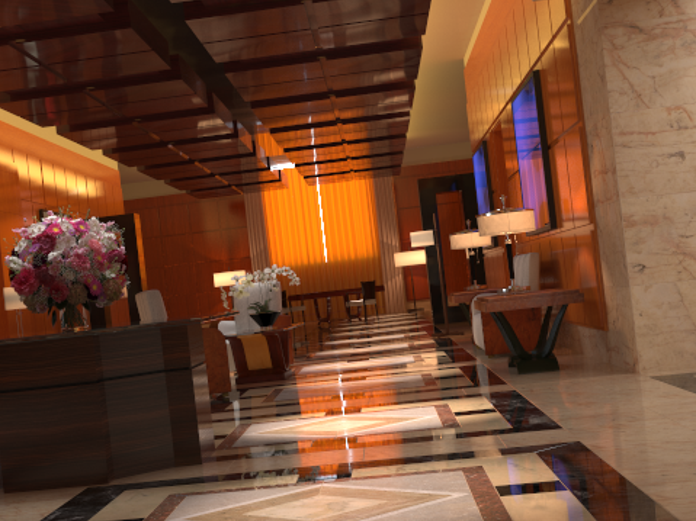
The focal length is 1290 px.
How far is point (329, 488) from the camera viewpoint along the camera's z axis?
528 centimetres

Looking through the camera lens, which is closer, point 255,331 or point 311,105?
point 255,331

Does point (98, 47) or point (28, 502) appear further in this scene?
point (98, 47)

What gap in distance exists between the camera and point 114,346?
247 inches

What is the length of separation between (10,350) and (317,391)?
457cm

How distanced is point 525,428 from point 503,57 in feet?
28.5

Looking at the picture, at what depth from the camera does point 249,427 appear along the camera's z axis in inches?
318

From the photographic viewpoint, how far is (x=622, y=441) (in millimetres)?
5803

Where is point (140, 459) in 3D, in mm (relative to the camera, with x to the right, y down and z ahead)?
(-1030, 988, 6310)

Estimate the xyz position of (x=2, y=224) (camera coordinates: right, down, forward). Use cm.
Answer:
(-482, -51, 1761)

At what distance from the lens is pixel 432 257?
72.5ft

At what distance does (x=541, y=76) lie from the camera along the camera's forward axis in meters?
11.8

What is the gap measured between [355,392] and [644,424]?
3813 millimetres

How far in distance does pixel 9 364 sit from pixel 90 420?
1.57 feet

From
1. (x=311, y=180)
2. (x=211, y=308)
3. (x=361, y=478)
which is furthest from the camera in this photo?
(x=211, y=308)

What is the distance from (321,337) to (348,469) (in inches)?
633

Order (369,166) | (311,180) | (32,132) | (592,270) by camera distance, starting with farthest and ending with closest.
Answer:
(311,180), (369,166), (32,132), (592,270)

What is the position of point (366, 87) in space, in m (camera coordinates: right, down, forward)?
(0.23, -2.26, 16.96)

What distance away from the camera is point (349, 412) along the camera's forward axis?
8.34 meters

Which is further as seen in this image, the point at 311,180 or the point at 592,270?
the point at 311,180

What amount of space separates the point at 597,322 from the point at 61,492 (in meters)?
5.46

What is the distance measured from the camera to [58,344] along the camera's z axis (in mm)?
6073

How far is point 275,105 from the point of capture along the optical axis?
1698 centimetres
